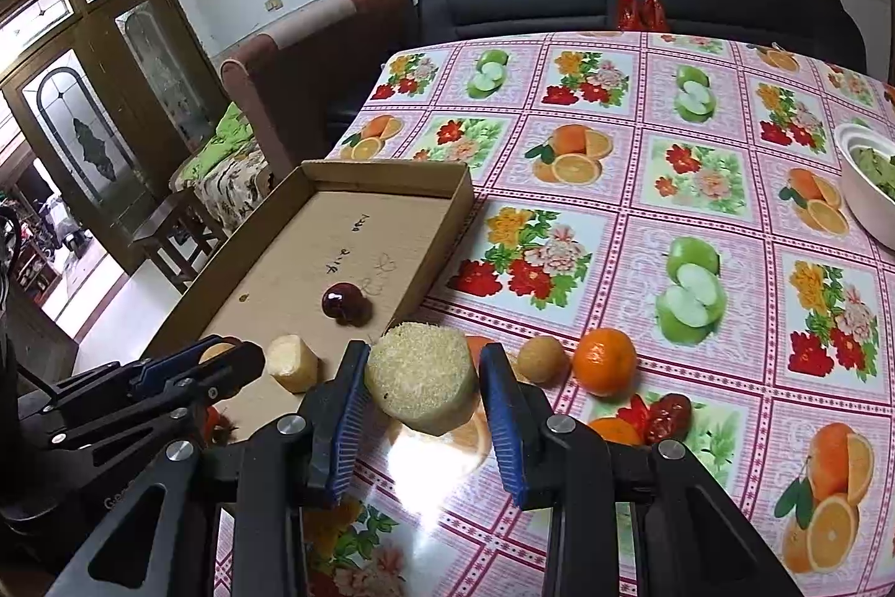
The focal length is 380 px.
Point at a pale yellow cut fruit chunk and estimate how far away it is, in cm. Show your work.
Location: (422, 377)
Opposite edges: (365, 371), (478, 386)
Size in pixels = sqrt((478 - 365)**2 + (386 - 371)**2) = 114 px
Real size ~ 3.4 cm
Depth = focal length * real size / size in pixels = 380 * 3.4 / 114 = 11.3 cm
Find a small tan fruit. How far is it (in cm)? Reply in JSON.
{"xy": [543, 359], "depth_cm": 19.3}
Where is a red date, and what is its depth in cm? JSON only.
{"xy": [670, 414], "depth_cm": 14.7}
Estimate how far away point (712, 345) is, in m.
0.174
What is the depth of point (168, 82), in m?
2.373
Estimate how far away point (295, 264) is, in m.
0.339
